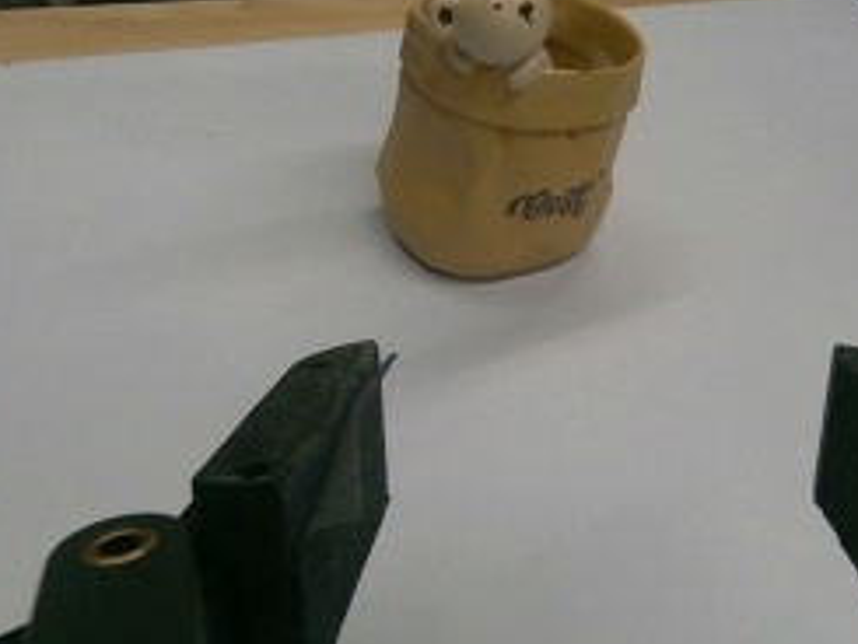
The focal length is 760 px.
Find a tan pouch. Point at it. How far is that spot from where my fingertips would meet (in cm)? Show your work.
Where the fingertips would meet: at (598, 408), depth ≈ 11.2 cm
Tan pouch: at (495, 159), depth ≈ 23.5 cm
Forward = object depth - fingertip depth = 23.5 - 11.2 = 12.3 cm
Right of the fingertips ≈ -2.0 cm
Down from the fingertips ≈ -7.0 cm
Straight-line distance = √(forward² + right² + down²) = √(12.3² + (-2.0)² + (-7.0)²) = 14.3 cm
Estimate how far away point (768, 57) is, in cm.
48.6
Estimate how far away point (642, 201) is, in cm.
33.3
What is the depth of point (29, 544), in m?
0.172
